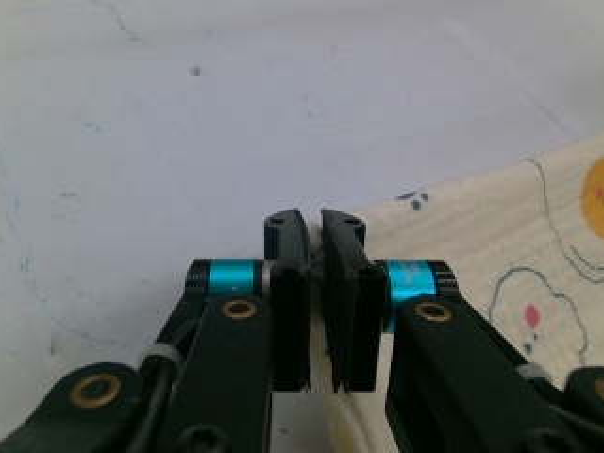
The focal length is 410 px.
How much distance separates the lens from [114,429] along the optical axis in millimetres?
49

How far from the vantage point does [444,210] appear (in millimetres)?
168

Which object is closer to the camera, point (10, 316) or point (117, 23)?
point (10, 316)

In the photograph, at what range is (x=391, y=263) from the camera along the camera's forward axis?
0.087 metres

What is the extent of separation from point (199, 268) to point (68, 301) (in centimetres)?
6.3

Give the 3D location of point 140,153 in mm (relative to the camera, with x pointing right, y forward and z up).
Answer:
(-64, 158, 29)

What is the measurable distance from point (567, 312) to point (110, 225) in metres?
0.182

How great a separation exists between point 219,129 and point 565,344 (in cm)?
16.2

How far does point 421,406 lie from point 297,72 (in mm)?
187

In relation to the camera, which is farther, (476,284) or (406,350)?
(476,284)

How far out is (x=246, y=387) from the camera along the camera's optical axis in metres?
0.054

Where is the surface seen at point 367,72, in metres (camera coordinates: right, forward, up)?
(0.037, 0.236, 0.088)

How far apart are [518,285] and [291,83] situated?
0.460 feet

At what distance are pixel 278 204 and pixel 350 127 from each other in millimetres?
65

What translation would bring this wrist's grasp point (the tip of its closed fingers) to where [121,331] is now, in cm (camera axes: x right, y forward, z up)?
(-5.6, 0.6, -2.5)

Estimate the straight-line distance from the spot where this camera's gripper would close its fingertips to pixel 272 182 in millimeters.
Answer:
62

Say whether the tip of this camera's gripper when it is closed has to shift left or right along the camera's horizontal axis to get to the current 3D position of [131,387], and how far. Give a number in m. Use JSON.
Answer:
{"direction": "left", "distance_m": 0.025}

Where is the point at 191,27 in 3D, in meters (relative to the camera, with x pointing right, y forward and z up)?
(-0.060, 0.215, 0.107)

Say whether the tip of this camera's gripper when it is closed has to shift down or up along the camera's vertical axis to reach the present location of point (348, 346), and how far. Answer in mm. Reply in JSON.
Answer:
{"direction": "down", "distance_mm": 18}

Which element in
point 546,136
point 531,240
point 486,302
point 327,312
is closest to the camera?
point 327,312

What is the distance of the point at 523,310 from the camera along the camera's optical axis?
0.169 meters

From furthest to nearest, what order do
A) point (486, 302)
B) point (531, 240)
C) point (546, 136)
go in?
1. point (546, 136)
2. point (531, 240)
3. point (486, 302)

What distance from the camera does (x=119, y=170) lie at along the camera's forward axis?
0.151 meters

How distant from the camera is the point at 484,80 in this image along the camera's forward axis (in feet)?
0.888

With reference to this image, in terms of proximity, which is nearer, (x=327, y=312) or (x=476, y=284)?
(x=327, y=312)

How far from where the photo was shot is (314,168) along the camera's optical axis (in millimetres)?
180

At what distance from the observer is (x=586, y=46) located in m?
0.348
